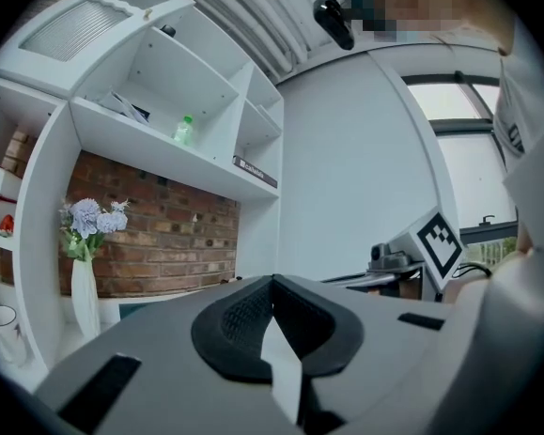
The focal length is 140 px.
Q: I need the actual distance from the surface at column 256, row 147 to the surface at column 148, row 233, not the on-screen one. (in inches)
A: around 25.6 in
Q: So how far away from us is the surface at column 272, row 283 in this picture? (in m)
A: around 0.104 m
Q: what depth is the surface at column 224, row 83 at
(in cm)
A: around 35.8 cm
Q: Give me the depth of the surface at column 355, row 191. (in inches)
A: around 29.0 in
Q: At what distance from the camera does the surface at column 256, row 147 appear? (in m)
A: around 0.715 m
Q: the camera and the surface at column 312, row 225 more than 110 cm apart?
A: nope
